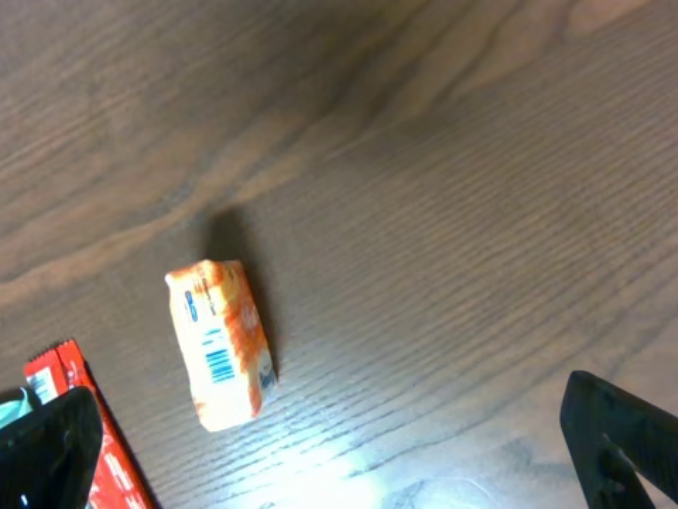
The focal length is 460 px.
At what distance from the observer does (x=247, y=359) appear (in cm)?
21.0

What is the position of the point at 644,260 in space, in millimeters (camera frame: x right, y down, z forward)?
(161, 3, 246)

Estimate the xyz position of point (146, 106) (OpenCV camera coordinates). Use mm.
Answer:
(-112, -85, 259)

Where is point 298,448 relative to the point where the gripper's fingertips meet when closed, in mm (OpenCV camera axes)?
(-18, 73, 157)

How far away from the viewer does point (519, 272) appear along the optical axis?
0.816 ft

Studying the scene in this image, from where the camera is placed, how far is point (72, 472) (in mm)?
83

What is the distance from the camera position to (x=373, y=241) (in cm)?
25.2

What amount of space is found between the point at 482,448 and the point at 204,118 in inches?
9.38

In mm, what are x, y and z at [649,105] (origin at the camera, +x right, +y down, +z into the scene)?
(164, -79, 247)

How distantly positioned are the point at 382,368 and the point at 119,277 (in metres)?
0.158

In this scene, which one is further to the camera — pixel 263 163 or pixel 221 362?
pixel 263 163

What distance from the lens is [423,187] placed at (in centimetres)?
25.2

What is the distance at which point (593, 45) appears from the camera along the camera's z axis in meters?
0.249

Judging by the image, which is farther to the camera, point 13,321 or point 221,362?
point 13,321

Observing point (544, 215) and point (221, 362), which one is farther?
point (544, 215)

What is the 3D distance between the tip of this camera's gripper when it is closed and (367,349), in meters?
0.159

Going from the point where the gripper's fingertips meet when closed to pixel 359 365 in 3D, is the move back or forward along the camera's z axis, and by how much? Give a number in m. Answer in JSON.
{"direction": "forward", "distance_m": 0.157}

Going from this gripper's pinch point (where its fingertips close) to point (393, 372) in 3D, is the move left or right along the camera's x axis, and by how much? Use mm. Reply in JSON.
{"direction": "right", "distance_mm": 33}

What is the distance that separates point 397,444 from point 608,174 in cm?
18.3

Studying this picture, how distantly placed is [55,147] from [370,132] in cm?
18.4

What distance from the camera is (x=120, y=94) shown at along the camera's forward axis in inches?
10.25

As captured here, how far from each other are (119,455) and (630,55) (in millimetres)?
355

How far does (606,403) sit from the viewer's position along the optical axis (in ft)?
0.273

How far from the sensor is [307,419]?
0.252 meters

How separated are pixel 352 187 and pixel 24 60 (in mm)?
211
